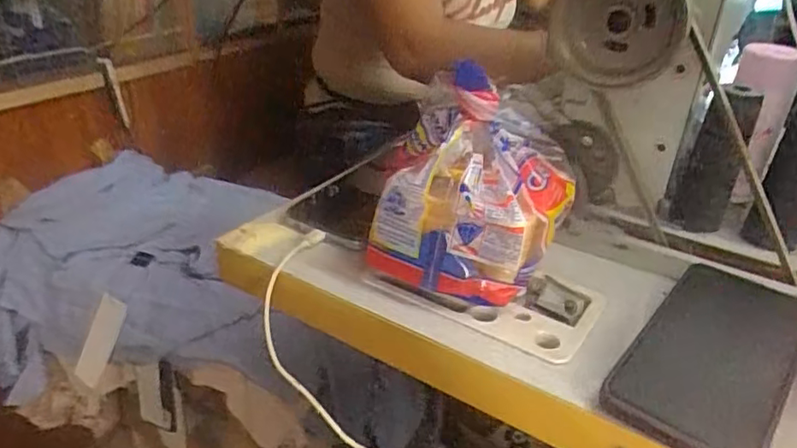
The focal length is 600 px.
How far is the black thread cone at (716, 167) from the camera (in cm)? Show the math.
Opposite edges: (740, 85), (689, 231)
Actual size ≈ 12.4 cm
Size in the image = √((740 − 689)² + (231 − 85)²) = 155 px
Depth = focal length × actual size / size in the image = 600 × 12.4 / 155 = 48.0 cm
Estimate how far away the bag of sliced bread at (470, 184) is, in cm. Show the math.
Opposite edges: (482, 69), (372, 269)
Actual size ≈ 15.6 cm
Size in the image = √((482 − 372)² + (269 − 69)²) = 228 px
Depth = focal length × actual size / size in the image = 600 × 15.6 / 228 = 41.1 cm
